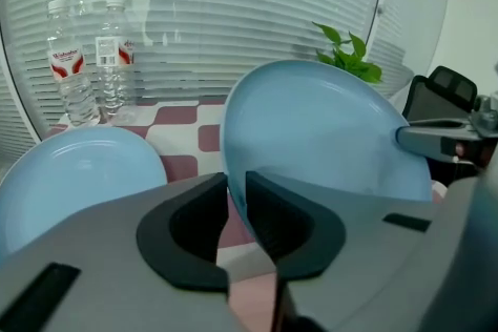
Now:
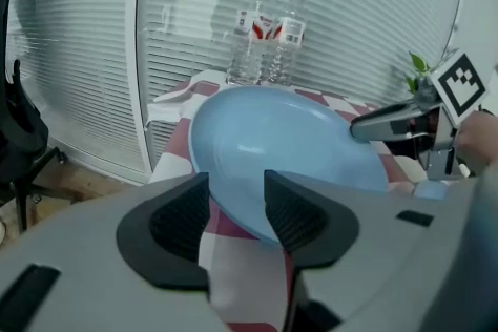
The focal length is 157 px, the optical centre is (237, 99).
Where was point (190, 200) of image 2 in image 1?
on the gripper
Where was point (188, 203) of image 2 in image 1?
on the gripper
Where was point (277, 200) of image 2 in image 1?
on the gripper
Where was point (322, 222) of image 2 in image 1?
on the gripper
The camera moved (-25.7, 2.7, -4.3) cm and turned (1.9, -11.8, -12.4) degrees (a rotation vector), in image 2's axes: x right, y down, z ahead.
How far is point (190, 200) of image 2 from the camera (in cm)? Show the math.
In image 1: it moves with the camera, so can't triangulate
Depth by eye: about 7.1 cm
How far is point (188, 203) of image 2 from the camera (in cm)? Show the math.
In image 1: it moves with the camera, so can't triangulate
Depth by eye: about 6.9 cm
